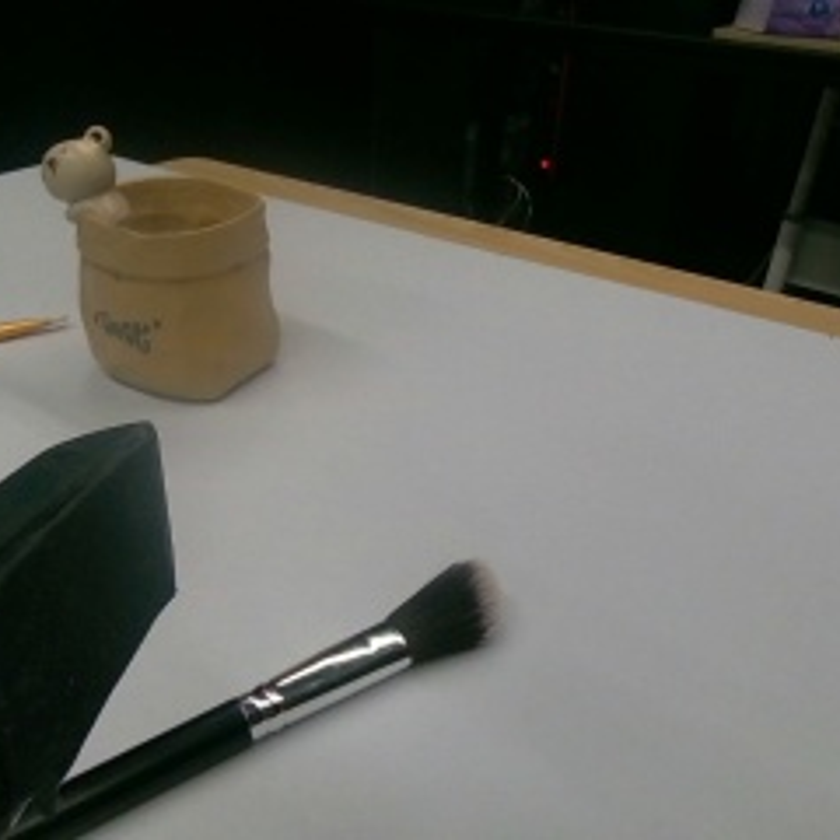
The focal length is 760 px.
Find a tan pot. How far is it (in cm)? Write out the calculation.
Pixel: (173, 260)
Endpoints: (81, 293), (266, 284)
Span in the image = sqrt((266 - 81)**2 + (293 - 284)**2) = 185 px
Physical span ~ 7.5 cm
Distance = focal length * physical span / span in the image = 760 * 7.5 / 185 = 30.8 cm
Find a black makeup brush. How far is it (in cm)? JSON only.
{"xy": [435, 624], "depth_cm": 21.3}
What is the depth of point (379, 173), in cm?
155.2
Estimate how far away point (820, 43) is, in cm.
105.0
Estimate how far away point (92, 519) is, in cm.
7.4
